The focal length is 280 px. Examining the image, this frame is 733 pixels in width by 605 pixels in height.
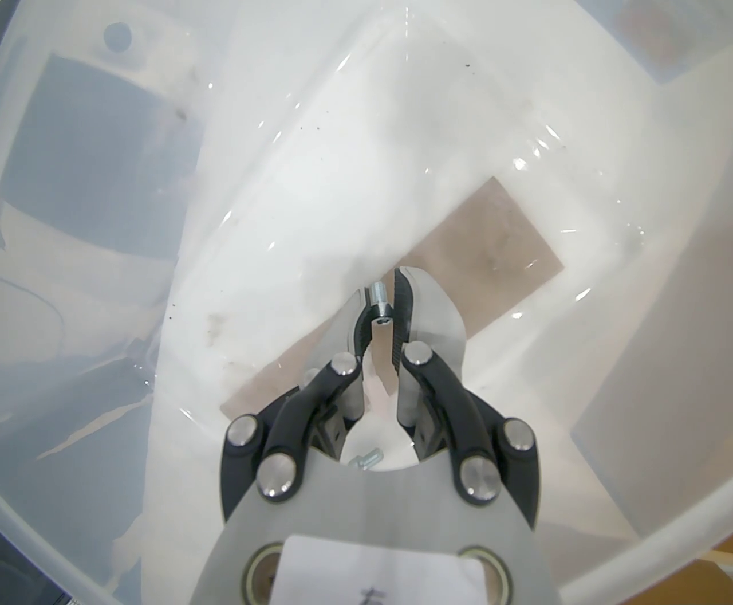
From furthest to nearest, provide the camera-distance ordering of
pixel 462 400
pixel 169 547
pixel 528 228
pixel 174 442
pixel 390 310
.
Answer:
pixel 169 547 → pixel 174 442 → pixel 528 228 → pixel 390 310 → pixel 462 400

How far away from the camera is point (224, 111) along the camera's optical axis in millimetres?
137

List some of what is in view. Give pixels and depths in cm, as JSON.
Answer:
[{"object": "small bolt", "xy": [379, 299], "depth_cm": 11.1}]

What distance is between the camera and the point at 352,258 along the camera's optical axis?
0.485ft

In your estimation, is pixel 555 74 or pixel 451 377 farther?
pixel 555 74

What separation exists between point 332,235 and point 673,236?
0.174 m

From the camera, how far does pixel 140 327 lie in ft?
0.559

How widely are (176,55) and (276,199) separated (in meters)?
0.092

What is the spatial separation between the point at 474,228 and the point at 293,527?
13.4cm

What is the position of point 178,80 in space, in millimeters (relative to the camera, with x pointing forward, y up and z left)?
(135, 107, 103)

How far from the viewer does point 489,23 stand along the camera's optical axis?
11.9 centimetres

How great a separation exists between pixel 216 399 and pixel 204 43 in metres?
0.207

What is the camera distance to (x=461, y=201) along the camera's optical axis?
5.39 inches

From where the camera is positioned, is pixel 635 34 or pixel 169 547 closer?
pixel 635 34

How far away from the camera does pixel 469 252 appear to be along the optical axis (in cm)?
14.1

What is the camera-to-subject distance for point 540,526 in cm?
17.4

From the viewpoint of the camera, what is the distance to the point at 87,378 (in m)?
0.181

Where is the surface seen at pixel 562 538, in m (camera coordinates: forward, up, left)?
(0.170, -0.172, -0.127)
